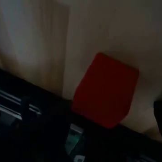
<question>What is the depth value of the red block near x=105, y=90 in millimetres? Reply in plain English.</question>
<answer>The distance from the camera to the red block near x=105, y=90 is 79mm.</answer>
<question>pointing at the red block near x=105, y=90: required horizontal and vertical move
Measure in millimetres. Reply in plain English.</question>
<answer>For the TCP to aim directly at the red block near x=105, y=90, the required in-plane correction is 8mm left and 24mm up.</answer>
